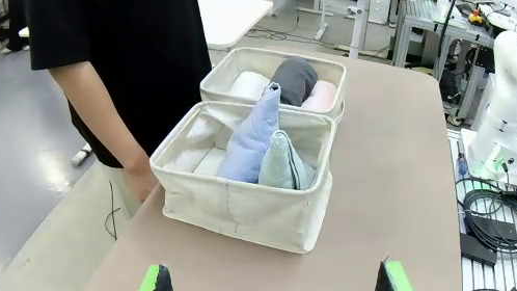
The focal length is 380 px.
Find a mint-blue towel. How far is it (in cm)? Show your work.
Pixel: (284, 164)
Opposite edges: (283, 188), (291, 142)
Size in the image = √((291 - 283)² + (188 - 142)²) = 47 px
True size ≈ 6.9 cm
Depth = focal length × true size / size in the image = 380 × 6.9 / 47 = 55.8 cm
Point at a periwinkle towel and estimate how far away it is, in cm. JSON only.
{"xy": [251, 138], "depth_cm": 62.9}
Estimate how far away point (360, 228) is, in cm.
65.8
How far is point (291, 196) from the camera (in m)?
0.529
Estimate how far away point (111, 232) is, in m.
1.717
